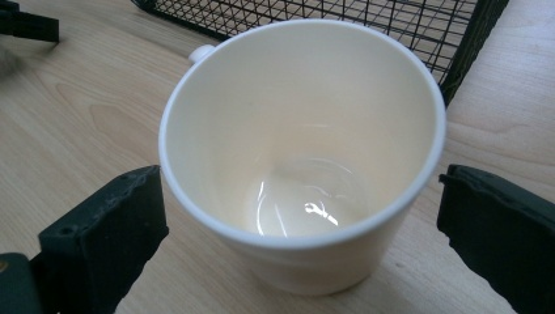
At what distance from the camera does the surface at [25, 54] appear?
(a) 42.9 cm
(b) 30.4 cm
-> b
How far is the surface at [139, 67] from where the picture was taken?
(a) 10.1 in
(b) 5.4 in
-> a
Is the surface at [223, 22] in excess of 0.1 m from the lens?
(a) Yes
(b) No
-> a
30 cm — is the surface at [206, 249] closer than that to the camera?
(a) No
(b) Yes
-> b
